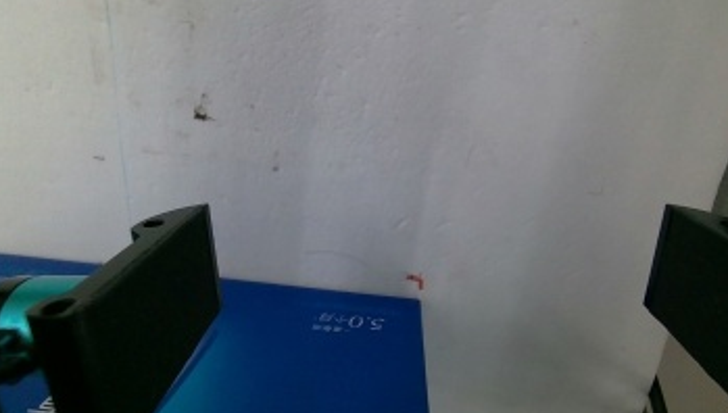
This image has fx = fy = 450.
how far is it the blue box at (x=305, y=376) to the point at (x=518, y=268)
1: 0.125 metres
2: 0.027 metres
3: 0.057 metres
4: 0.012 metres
1

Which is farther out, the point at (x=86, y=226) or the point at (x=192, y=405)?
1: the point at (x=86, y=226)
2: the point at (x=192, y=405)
1

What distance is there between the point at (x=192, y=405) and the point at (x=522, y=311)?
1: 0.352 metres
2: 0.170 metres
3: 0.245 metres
2

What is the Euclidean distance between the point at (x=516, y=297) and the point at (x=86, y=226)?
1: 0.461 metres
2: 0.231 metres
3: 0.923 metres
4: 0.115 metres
2

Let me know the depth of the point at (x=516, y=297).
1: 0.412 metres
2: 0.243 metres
2

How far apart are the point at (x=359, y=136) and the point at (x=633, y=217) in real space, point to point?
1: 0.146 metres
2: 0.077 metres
1

